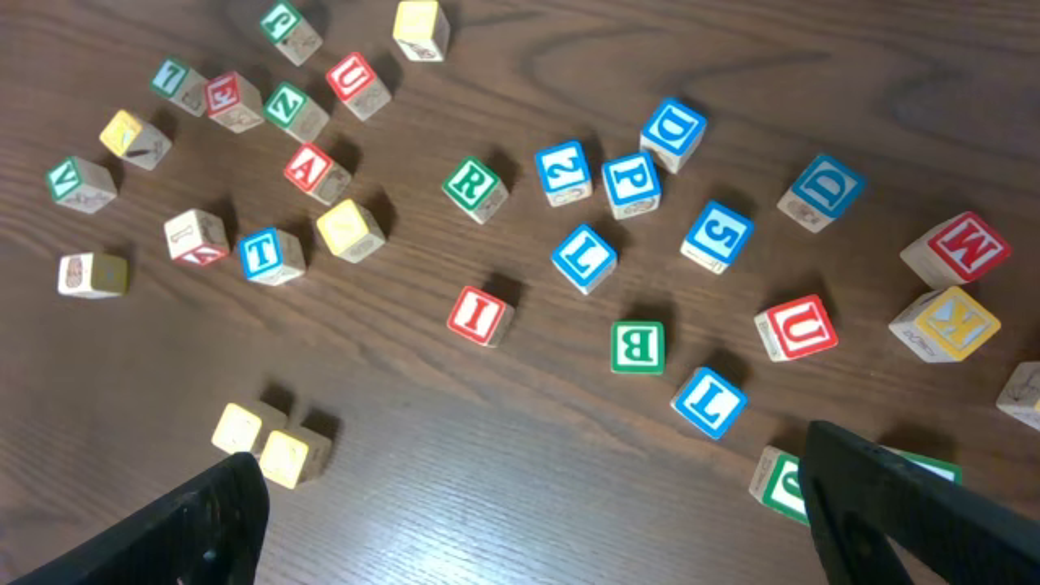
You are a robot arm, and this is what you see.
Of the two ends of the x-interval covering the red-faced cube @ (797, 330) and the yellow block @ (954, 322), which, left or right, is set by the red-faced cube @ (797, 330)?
left
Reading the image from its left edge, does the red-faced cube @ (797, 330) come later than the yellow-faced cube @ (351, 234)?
yes
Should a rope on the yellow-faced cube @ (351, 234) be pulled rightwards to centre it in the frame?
yes
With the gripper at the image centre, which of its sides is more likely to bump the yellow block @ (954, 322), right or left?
right
